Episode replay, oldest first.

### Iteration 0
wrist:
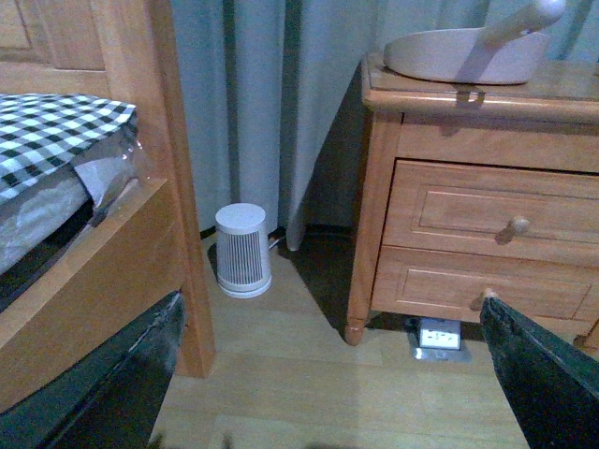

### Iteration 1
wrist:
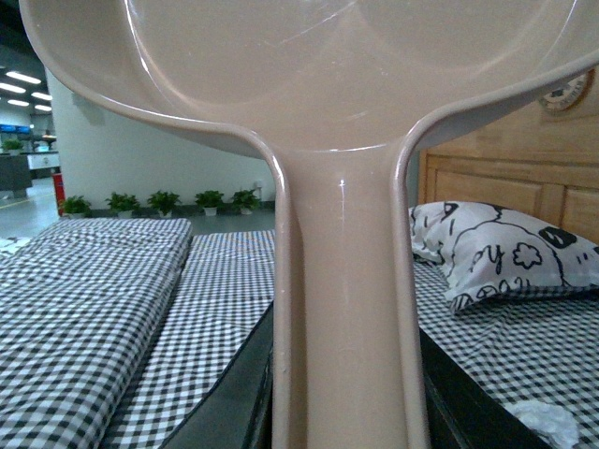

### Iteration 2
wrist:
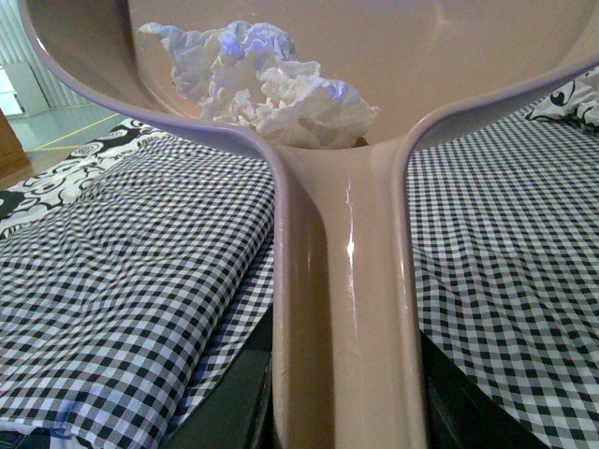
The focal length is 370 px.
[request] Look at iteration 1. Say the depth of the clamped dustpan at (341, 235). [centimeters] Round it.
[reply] about 9 cm
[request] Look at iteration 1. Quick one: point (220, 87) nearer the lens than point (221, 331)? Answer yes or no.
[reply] yes
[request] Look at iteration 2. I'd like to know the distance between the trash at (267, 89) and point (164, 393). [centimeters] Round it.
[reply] about 41 cm
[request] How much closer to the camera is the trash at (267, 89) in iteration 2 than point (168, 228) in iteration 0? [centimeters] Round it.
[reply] 36 cm
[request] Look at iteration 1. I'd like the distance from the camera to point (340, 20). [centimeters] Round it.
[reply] about 16 cm
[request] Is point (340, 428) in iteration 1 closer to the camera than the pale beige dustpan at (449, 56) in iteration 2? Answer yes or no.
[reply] yes
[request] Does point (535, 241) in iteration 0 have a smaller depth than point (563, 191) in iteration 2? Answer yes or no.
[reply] yes
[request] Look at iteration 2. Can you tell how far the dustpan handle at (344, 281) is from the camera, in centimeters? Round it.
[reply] about 9 cm
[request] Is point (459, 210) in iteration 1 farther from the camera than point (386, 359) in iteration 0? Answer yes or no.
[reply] yes
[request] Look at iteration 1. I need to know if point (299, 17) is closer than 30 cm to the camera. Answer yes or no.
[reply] yes
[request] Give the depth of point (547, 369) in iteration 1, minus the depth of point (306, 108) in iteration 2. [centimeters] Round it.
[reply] 48 cm
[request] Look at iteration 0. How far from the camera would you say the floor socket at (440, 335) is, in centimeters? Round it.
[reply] about 73 cm
